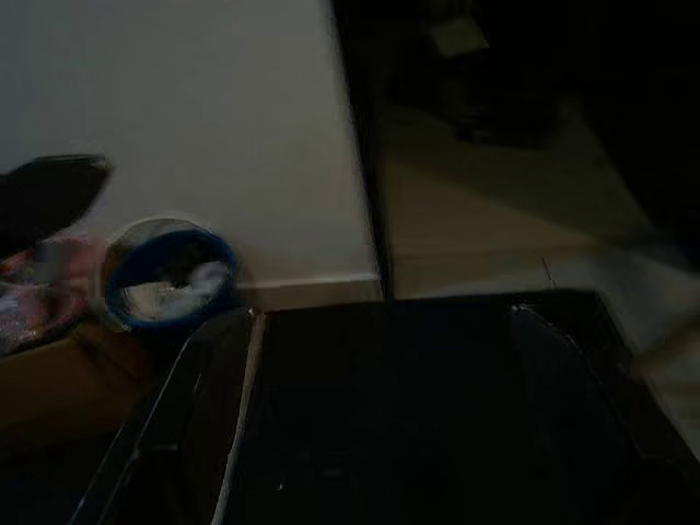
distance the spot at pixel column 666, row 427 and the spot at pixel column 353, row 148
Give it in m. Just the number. 0.820
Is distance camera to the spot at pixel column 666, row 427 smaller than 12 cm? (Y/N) Y.
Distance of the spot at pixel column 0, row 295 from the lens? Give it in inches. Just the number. 33.1
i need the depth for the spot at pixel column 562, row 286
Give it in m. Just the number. 1.072
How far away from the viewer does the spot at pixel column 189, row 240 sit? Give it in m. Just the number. 0.999
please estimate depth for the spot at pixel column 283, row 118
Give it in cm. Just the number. 81.8
